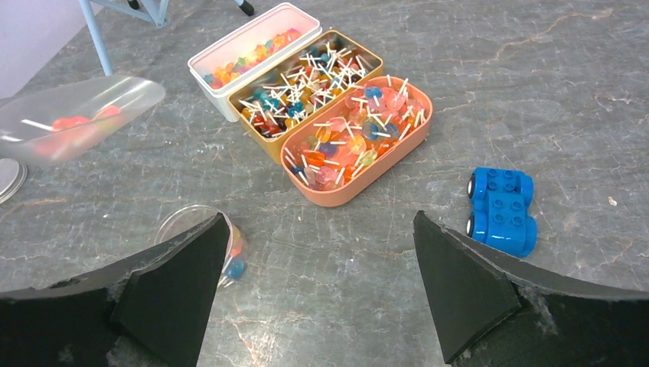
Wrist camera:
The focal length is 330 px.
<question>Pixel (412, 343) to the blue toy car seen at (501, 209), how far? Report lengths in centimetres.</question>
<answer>15.4</answer>
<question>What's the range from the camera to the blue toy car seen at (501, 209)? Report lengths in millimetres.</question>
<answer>319</answer>
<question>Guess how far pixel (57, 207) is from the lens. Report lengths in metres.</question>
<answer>0.463</answer>
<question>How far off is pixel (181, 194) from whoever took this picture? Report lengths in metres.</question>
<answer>0.437</answer>
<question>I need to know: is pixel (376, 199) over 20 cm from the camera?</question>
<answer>Yes</answer>
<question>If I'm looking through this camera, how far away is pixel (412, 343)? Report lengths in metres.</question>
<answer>0.305</answer>
